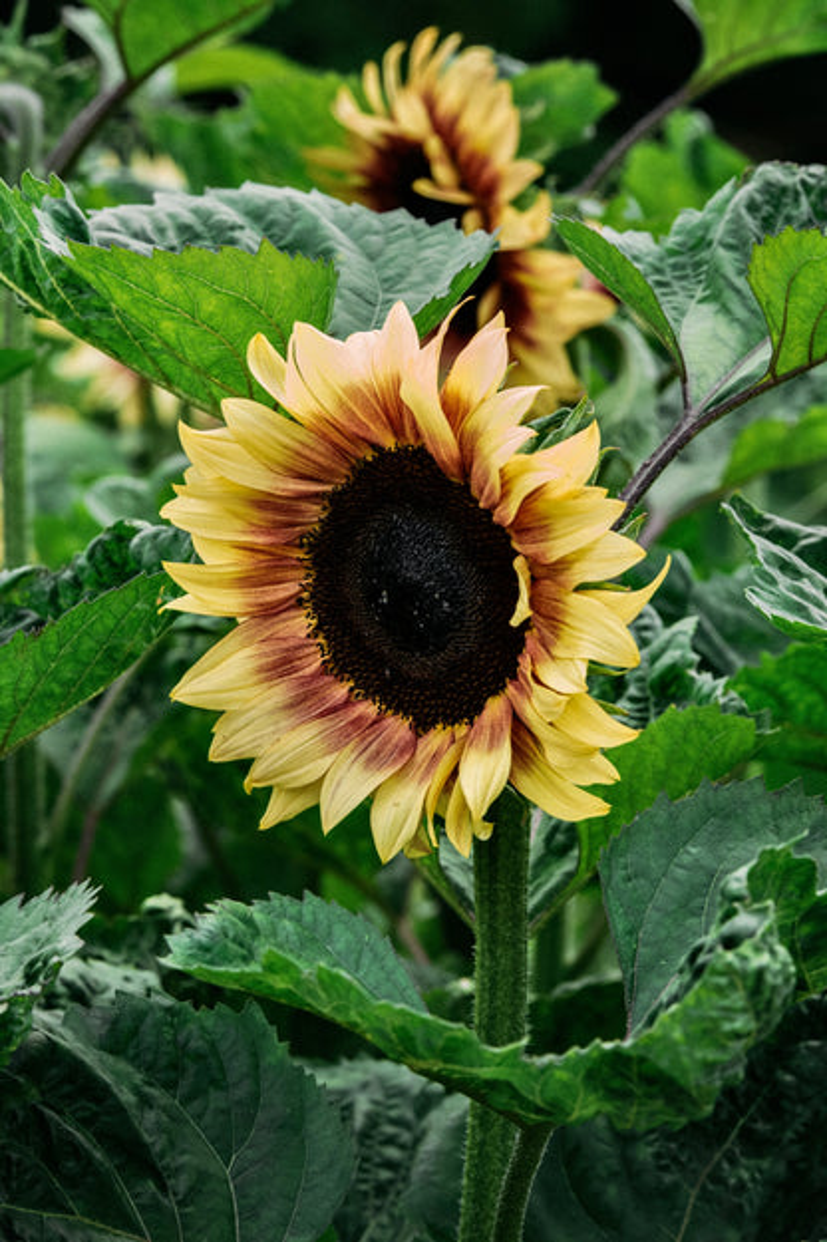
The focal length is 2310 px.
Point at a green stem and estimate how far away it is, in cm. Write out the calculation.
Location: (496, 1002)
Edge pixels: (480, 1241), (507, 791)
Size in pixels = sqrt((507 - 480)^2 + (1241 - 791)^2) = 451 px
Actual size: about 13.0 cm
Distance from the camera = focal length * actual size / size in pixels = 2310 * 13.0 / 451 = 66.6 cm
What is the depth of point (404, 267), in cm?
75.1
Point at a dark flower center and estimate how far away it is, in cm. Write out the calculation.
Location: (412, 591)
Edge pixels: (372, 456), (452, 724)
Size in pixels = sqrt((452 - 372)^2 + (724 - 456)^2) = 280 px
Actual size: about 8.4 cm
Distance from the camera = focal length * actual size / size in pixels = 2310 * 8.4 / 280 = 69.3 cm
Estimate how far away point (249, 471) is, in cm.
67.8
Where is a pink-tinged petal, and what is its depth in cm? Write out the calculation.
Location: (239, 585)
Edge pixels: (179, 585), (301, 583)
Size in pixels = sqrt((301 - 179)^2 + (585 - 583)^2) = 122 px
Actual size: about 3.6 cm
Distance from the camera = focal length * actual size / size in pixels = 2310 * 3.6 / 122 = 68.2 cm
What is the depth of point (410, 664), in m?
0.696
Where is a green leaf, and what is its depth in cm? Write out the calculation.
Location: (484, 1070)
Edge pixels: (167, 962), (740, 1058)
Size in pixels = sqrt((740 - 167)^2 + (1058 - 962)^2) = 581 px
Actual size: about 15.0 cm
Distance from the camera = focal length * actual size / size in pixels = 2310 * 15.0 / 581 = 59.6 cm
